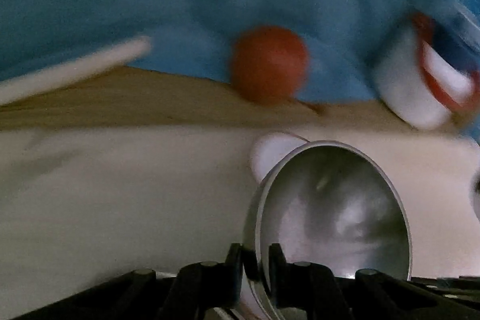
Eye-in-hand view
(1) i need the depth for the steel bowl
Solution: 7.7 inches
(2) i need the depth for the red ball
Solution: 9.4 inches
(3) What's the as-the-crow-flies distance from the steel bowl located at (333,211) to the red ball located at (269,64)?
Solution: 5.2 inches
(4) From this photo, how wide is the red ball?
Solution: 2.7 inches
